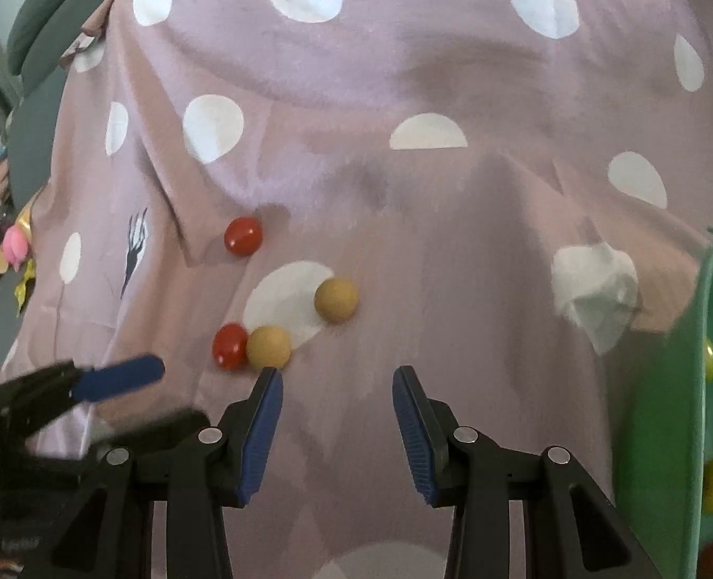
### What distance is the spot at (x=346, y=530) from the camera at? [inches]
Roughly 4.4 in.

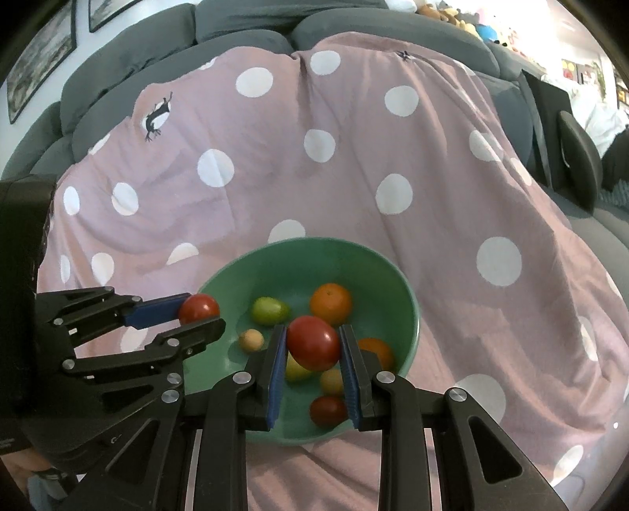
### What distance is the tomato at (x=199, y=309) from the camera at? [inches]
Roughly 5.9 in.

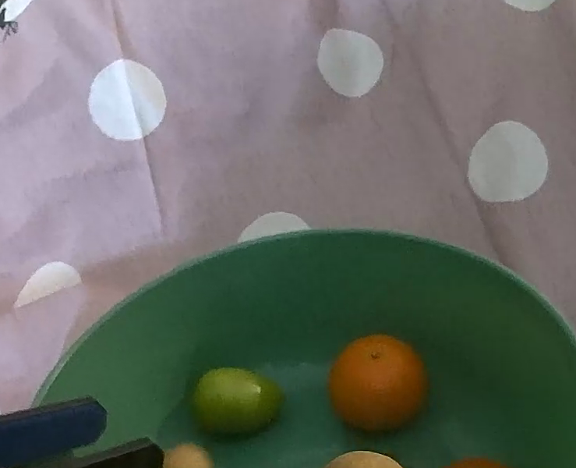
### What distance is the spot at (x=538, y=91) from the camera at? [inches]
Roughly 13.1 in.

